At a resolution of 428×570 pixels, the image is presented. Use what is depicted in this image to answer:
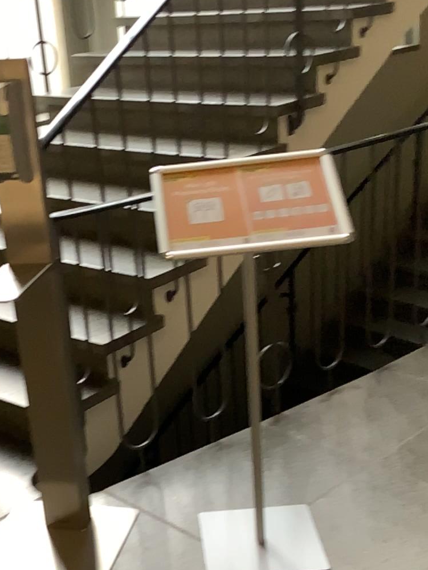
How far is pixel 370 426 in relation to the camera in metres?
3.20

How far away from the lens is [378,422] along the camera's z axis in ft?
10.6

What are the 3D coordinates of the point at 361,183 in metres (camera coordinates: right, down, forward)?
(0.55, -0.38, 3.48)

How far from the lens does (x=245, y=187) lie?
2.25 metres

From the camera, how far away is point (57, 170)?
432 cm

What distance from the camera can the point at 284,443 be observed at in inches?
122

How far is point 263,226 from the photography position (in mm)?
2192

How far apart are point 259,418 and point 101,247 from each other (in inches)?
40.7

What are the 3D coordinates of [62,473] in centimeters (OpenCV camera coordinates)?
(-43, 54, 255)

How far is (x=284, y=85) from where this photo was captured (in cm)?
405

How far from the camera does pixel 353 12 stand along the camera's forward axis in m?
4.54

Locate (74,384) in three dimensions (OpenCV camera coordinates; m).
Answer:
(-0.45, 0.32, 2.89)

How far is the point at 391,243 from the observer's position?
3697 millimetres
